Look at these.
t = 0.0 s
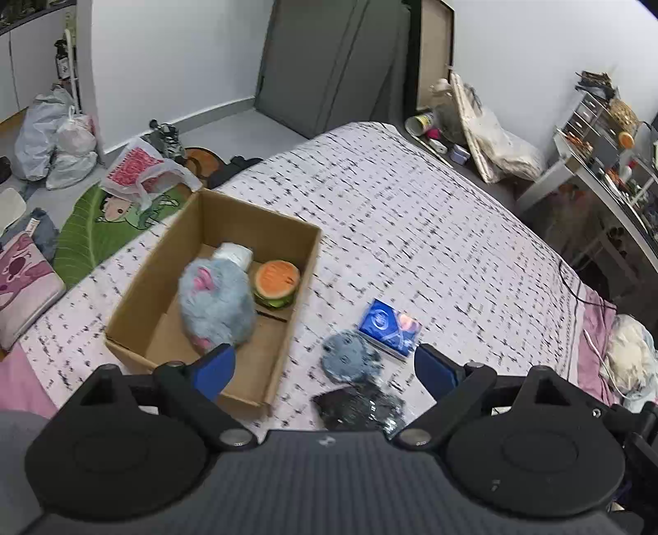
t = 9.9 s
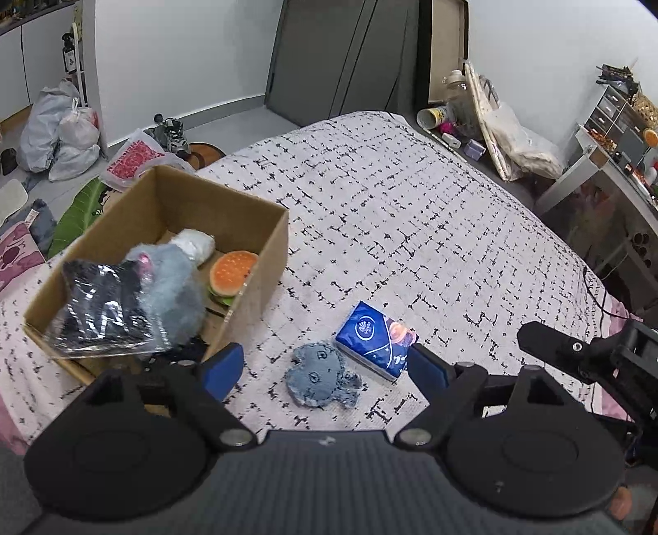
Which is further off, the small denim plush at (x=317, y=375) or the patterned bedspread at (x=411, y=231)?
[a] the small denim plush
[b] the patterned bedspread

b

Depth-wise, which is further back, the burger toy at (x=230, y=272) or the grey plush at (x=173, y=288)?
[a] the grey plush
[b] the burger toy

b

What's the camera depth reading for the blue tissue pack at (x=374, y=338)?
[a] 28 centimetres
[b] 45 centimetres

a

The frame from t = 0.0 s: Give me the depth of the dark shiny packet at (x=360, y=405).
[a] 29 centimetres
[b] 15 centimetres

a

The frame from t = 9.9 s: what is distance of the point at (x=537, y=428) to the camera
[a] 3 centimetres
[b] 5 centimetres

b

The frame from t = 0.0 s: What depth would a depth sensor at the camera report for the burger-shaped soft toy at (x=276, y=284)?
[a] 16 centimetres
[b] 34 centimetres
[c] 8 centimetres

b

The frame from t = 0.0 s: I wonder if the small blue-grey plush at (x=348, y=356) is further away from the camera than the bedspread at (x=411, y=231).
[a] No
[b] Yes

a

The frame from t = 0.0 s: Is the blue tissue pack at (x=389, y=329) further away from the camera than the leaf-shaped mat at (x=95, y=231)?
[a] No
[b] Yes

a

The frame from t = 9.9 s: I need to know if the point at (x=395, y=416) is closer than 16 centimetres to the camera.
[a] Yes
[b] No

b

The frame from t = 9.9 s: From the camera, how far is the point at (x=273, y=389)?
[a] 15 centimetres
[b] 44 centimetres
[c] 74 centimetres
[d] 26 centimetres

d

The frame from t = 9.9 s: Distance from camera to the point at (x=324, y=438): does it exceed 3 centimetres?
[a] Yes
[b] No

a

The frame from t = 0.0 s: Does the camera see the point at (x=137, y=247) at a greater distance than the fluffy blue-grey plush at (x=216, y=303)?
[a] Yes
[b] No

a

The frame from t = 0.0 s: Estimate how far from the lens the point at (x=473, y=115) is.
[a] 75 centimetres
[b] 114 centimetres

a

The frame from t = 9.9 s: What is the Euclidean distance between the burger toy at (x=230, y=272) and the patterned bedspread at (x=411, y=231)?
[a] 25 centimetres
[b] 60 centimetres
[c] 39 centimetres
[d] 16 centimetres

a

